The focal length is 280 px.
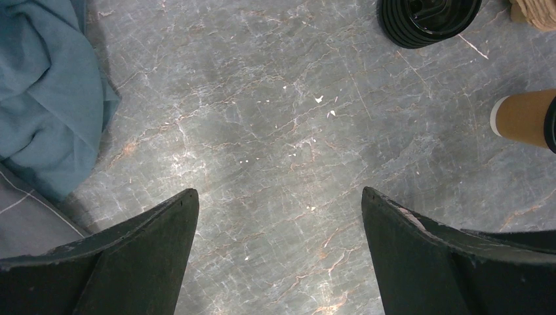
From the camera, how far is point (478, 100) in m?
0.41

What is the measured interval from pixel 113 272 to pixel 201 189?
279mm

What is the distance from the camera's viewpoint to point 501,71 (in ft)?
1.33

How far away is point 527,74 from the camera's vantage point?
41.5 centimetres

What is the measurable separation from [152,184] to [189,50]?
16.0 cm

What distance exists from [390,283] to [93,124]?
0.977 ft

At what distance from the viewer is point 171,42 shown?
12.18 inches

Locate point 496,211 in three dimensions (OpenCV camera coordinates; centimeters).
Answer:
(34.6, 8.6, 45.4)

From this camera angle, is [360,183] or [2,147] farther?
[360,183]

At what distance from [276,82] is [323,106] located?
0.07 meters

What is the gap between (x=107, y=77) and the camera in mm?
303

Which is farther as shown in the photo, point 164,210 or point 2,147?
point 2,147

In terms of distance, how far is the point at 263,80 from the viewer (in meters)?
0.34

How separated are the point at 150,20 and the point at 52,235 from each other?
24.8cm

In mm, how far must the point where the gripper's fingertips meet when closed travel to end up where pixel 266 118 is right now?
210

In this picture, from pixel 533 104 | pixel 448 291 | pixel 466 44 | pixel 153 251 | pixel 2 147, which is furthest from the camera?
pixel 466 44

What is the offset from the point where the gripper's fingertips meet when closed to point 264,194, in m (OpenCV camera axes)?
(-0.021, 0.028, 0.216)

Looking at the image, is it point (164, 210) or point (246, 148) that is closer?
point (164, 210)

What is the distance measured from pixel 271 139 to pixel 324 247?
171 millimetres

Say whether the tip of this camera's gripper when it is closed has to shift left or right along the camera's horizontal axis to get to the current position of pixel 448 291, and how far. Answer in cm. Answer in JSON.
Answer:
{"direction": "right", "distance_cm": 4.4}

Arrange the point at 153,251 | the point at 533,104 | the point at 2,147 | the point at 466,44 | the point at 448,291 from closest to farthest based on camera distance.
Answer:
the point at 448,291 < the point at 153,251 < the point at 2,147 < the point at 533,104 < the point at 466,44

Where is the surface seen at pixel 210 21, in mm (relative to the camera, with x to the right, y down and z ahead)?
(-80, -152, 313)

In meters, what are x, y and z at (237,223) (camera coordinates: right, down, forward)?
(-0.059, 0.084, 0.365)

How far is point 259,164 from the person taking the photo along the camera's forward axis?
0.36m

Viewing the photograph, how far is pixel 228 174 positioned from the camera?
13.79 inches

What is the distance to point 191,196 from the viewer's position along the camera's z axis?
138mm

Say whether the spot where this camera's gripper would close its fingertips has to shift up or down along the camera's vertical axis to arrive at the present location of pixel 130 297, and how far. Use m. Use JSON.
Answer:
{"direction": "down", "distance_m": 0.022}
